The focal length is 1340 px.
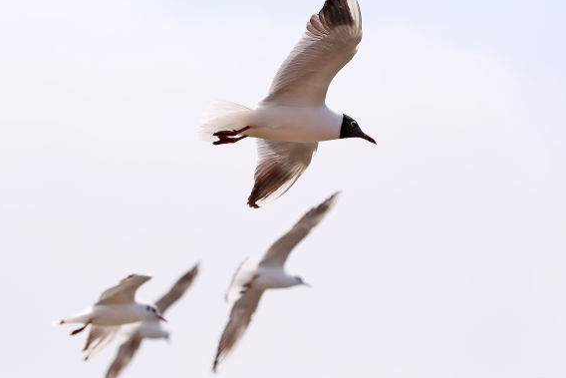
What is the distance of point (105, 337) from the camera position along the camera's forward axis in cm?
1833

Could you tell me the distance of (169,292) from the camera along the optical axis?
20287 mm

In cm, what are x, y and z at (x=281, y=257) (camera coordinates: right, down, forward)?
(-2, 96, 1865)

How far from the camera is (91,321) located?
16989 millimetres

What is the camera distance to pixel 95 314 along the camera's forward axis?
17004 millimetres

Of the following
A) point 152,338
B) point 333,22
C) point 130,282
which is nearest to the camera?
point 333,22

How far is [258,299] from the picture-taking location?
61.9ft

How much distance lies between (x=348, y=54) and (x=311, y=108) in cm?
70

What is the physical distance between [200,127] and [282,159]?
1.05 metres

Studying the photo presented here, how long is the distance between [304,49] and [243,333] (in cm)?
843

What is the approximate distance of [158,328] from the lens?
20.6 meters

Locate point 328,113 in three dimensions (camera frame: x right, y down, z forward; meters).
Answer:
(0.40, -0.66, 11.66)

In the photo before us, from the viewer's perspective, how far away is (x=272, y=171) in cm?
1230

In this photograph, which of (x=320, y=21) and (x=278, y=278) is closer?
(x=320, y=21)

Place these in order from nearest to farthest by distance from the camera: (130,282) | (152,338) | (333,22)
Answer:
(333,22) → (130,282) → (152,338)

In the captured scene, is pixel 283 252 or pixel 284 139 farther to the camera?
pixel 283 252

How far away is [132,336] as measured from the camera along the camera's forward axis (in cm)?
2052

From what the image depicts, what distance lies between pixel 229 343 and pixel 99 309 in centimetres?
235

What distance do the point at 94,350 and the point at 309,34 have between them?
8.32 meters

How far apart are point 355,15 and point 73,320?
24.3ft

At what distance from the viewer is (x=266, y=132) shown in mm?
11552

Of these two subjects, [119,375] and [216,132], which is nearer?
[216,132]

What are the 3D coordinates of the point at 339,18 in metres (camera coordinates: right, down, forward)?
(0.46, -1.38, 10.85)
